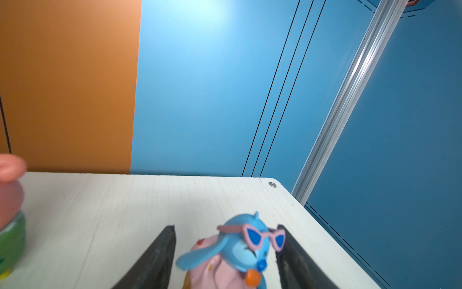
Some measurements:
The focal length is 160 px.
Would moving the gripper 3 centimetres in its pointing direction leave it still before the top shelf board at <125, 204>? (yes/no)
yes
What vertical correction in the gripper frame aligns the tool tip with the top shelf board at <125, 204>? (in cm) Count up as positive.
-3.3
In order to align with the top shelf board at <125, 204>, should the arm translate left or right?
left
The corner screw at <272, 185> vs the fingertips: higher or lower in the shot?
higher
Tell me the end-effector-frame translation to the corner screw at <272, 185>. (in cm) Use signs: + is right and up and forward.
7.5, -8.8, 14.0
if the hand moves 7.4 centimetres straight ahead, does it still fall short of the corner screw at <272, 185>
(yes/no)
yes
